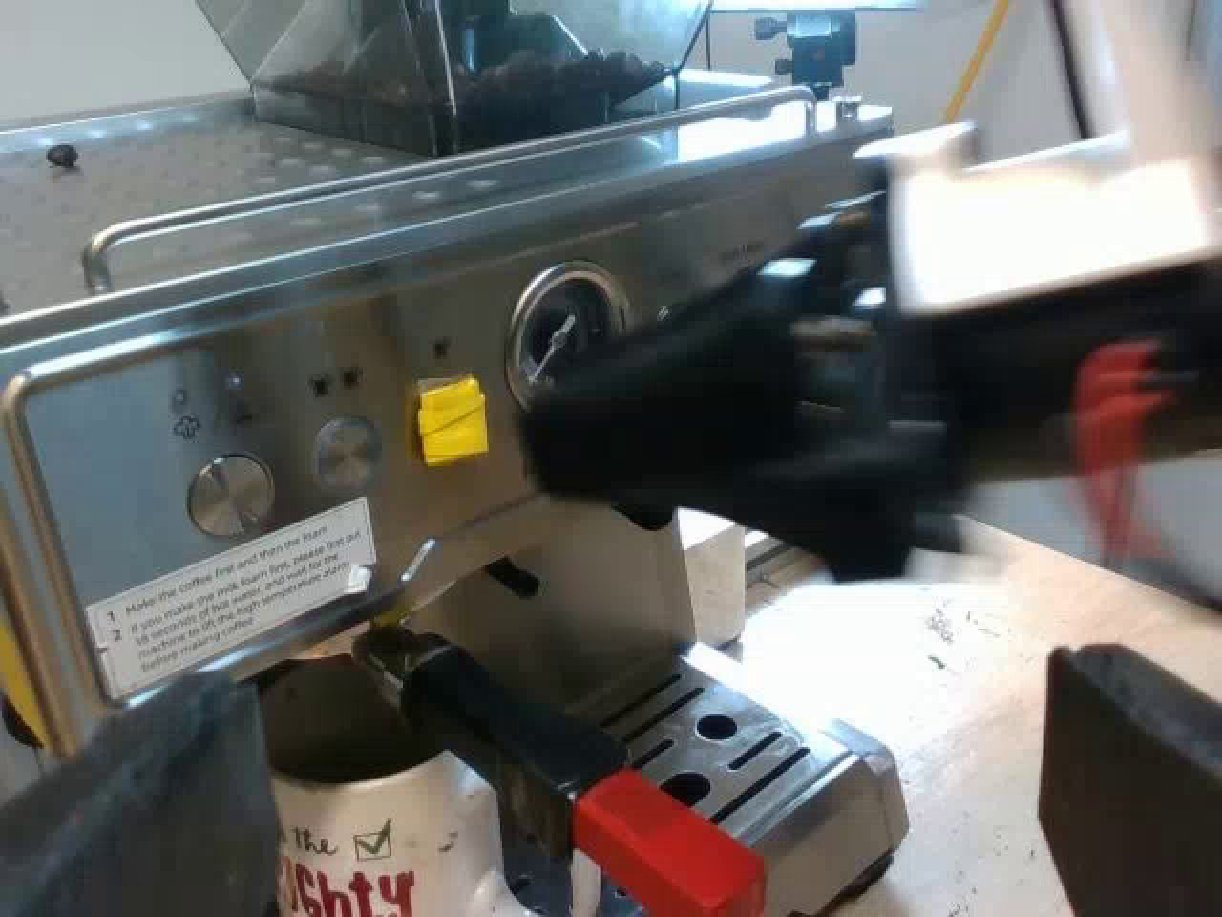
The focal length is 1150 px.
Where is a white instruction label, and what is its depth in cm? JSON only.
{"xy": [230, 597], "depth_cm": 27.2}
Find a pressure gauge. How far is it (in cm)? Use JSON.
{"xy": [562, 325], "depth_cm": 32.4}
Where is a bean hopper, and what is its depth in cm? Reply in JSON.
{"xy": [459, 56], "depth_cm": 35.3}
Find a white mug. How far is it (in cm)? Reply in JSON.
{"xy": [361, 851], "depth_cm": 37.0}
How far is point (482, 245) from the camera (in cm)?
29.6
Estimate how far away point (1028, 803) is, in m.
0.554
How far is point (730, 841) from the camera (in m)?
0.270
